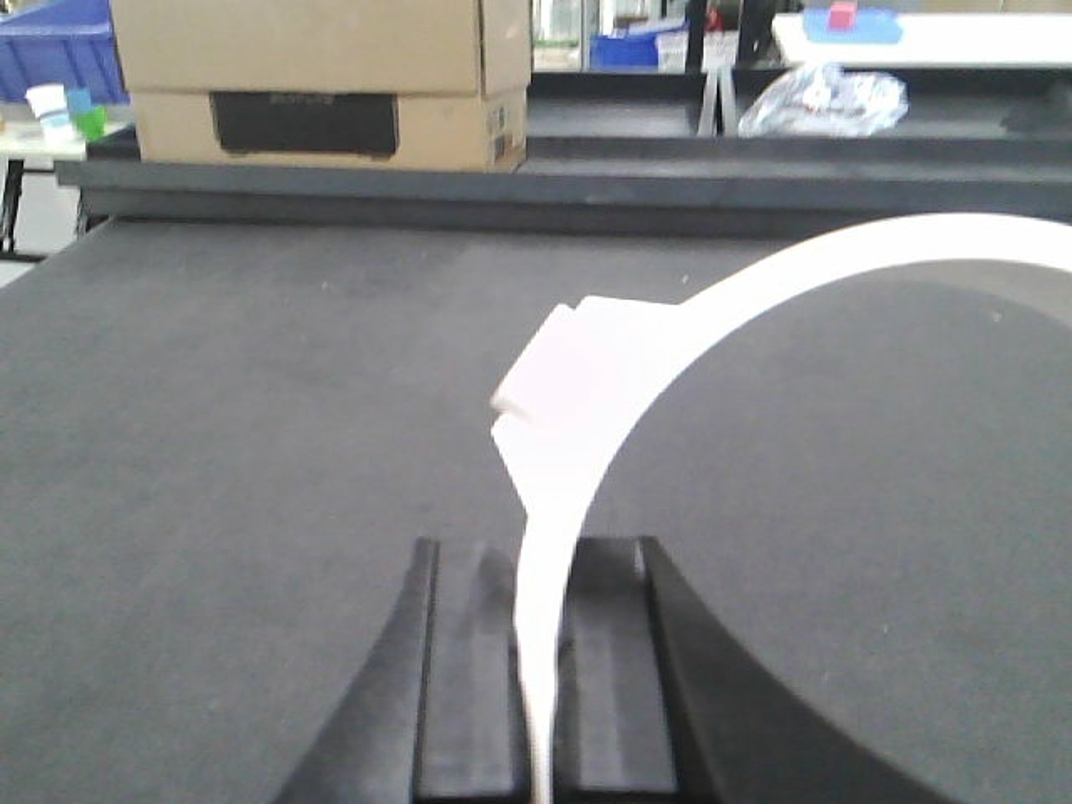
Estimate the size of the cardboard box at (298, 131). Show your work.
Physical size ≈ 49.5 cm
Edge pixels: (138, 133), (525, 129)
Apparent size = √((525 - 138)² + (133 - 129)²) = 387 px
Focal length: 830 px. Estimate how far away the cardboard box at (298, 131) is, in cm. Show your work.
Distance from the camera = focal length × physical size / apparent size = 830 × 49.5 / 387 = 106.2 cm
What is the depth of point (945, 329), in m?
0.770
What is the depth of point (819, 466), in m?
0.628
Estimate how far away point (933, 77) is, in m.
1.688
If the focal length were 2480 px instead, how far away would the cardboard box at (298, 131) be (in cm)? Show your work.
Distance from the camera = focal length × physical size / apparent size = 2480 × 49.5 / 387 = 317.2 cm
